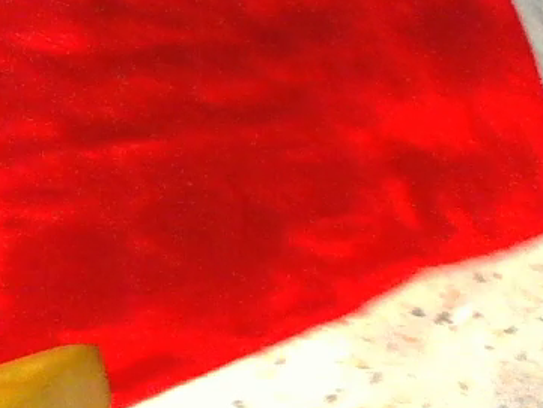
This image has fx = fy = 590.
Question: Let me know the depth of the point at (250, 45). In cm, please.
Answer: I'd say 11.6 cm.

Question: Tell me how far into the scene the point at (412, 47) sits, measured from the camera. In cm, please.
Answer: The depth is 11.7 cm.

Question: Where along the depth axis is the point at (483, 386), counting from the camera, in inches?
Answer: Roughly 5.3 in from the viewpoint.

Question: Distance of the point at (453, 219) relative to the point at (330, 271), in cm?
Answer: It's about 2.9 cm.

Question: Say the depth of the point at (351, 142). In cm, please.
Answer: It's roughly 12.1 cm from the lens.

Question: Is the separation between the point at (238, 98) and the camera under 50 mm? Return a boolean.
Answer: false

